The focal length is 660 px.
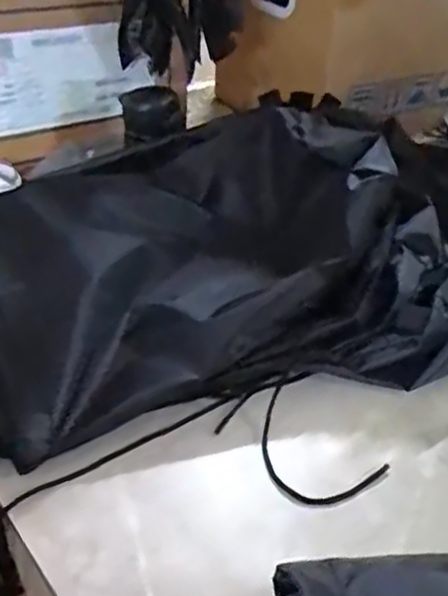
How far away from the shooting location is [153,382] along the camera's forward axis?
20.72 inches

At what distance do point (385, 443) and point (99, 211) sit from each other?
1.153 feet

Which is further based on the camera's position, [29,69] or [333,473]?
[29,69]

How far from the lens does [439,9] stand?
910 mm

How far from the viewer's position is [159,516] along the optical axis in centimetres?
45.3

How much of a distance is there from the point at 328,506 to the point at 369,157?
33.0cm

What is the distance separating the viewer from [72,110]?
2.412 ft

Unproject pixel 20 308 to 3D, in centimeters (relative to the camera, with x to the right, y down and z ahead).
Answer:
(-16.7, 0.9, 55.5)

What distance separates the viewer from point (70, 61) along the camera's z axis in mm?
704

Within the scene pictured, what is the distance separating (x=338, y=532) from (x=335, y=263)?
0.228 meters

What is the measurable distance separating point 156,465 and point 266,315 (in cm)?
15.3

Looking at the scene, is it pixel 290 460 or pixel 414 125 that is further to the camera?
pixel 414 125

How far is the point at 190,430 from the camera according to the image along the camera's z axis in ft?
1.711

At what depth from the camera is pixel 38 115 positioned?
28.38 inches

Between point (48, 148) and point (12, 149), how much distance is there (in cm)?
3.8

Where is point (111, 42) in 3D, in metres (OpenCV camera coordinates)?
(-0.116, -0.265, 0.716)

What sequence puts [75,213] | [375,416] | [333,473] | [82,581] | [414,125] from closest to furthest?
[82,581] → [333,473] → [375,416] → [75,213] → [414,125]

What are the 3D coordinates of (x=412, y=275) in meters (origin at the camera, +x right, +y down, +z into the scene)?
(0.171, -0.020, 0.587)

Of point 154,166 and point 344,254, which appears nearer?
point 344,254

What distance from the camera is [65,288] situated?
0.572m

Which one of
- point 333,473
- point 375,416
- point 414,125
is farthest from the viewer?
point 414,125

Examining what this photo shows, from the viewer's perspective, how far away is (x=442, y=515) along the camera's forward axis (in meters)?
0.463

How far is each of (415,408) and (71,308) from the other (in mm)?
302
